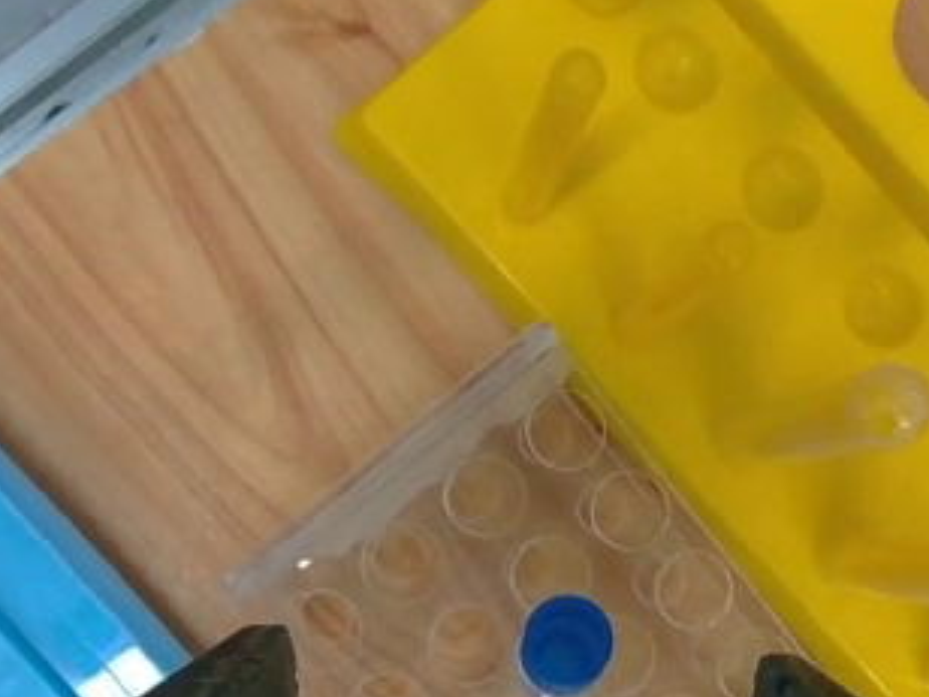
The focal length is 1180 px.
Query: Hey, how would you shift the blue lid at pixel x=571, y=635 so it ends up where the yellow holed tube rack at pixel x=840, y=260 is? Use the camera's left/right, up/down and forward/back.
[A] 58 mm to the right, then 69 mm down, then 76 mm forward
[B] 58 mm to the left, then 69 mm up, then 76 mm forward
[C] 58 mm to the right, then 69 mm up, then 76 mm forward
[D] 58 mm to the left, then 69 mm down, then 76 mm forward
Result: C
Query: Estimate the width of the blue lid at pixel x=571, y=635: is it above 30 mm?
[A] No
[B] Yes
Result: A
